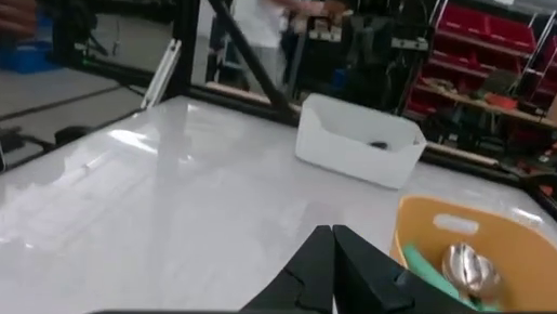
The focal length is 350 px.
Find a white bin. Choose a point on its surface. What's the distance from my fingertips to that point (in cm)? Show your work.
Where the fingertips would meet: pixel (329, 237), depth ~ 10.9 cm
White bin: pixel (341, 126), depth ~ 63.4 cm
Forward = object depth - fingertip depth = 63.4 - 10.9 = 52.5 cm
Right of the fingertips ~ 7.2 cm
Down from the fingertips ~ -11.2 cm
Total distance = sqrt(forward**2 + right**2 + down**2) = sqrt(52.5**2 + 7.2**2 + (-11.2)**2) = 54.2 cm
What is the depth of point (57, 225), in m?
0.29
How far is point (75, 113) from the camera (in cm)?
253.7
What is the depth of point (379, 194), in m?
0.52
